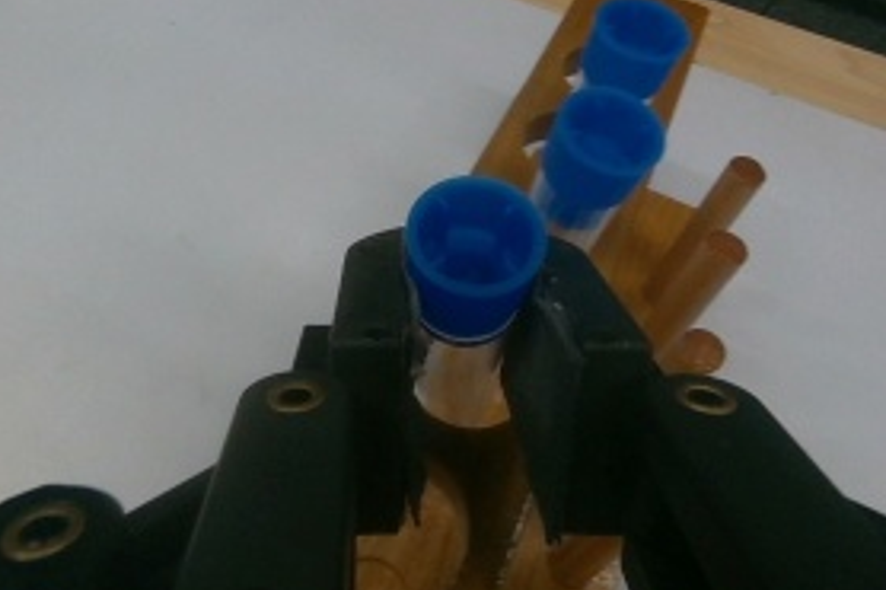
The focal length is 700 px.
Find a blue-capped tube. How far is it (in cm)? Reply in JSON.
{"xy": [603, 141], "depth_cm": 8.6}
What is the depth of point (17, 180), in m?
0.246
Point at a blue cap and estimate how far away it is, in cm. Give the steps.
Position in the image: (473, 221)
Endpoints: (429, 330), (504, 182)
Size in pixels = sqrt((504 - 429)^2 + (330 - 182)^2) = 166 px
Actual size ≈ 2.0 cm
Distance from the camera = focal length * actual size / size in pixels = 700 * 2.0 / 166 = 8.4 cm
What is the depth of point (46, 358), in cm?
20.5
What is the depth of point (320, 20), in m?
0.317
